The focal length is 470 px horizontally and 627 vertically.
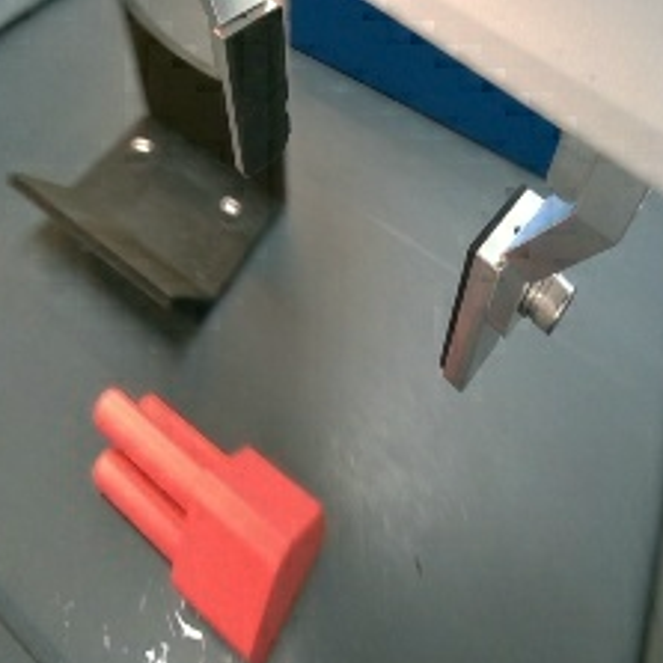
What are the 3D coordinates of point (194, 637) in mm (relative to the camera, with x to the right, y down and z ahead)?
(-60, 101, 202)

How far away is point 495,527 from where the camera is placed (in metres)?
0.229

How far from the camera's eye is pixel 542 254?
0.099 metres

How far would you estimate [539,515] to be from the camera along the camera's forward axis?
0.232 metres

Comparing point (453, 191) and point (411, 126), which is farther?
point (411, 126)

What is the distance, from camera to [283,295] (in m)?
0.280

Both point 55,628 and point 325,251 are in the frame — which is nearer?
point 55,628

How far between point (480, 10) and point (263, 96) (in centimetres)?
9.4

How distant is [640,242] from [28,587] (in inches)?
15.25

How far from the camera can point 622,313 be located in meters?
0.288

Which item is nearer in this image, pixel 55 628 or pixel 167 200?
pixel 55 628

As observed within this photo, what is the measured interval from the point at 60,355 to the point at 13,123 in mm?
164

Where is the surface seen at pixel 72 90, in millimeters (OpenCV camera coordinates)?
(-196, -137, 348)

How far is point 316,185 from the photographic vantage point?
0.320 m

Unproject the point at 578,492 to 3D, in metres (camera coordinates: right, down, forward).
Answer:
(0.128, 0.062, 0.239)

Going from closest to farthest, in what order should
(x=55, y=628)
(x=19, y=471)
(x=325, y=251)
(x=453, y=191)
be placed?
1. (x=55, y=628)
2. (x=19, y=471)
3. (x=325, y=251)
4. (x=453, y=191)

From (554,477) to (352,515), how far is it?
10.8 centimetres

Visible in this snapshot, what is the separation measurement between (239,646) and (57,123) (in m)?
0.304

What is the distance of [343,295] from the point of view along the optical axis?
0.283 metres

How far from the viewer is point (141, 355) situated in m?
0.258

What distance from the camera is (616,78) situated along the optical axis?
0.061 metres

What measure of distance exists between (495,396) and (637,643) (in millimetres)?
105

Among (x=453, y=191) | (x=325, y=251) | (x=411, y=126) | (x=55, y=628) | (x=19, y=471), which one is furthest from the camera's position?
(x=411, y=126)
